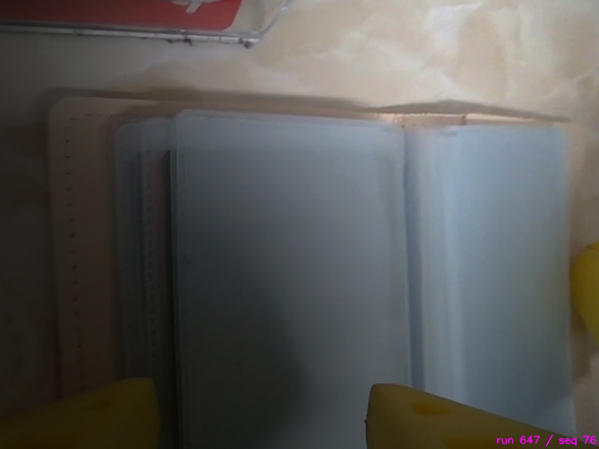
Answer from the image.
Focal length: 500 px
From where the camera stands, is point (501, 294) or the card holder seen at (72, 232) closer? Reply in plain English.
Should be the card holder seen at (72, 232).

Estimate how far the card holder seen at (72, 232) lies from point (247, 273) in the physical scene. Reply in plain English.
Around 3.6 centimeters, point to point.

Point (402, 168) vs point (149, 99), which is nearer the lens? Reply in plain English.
Point (149, 99), I think.

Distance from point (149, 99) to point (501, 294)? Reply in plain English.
Around 10.7 centimeters, point to point.

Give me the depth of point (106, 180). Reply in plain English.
Approximately 9.7 centimeters.

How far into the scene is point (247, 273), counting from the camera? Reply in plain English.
I'd estimate 10.3 centimeters.

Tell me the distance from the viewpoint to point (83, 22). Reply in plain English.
It's about 9.2 centimeters away.

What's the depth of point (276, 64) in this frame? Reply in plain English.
11.5 centimeters from the camera.

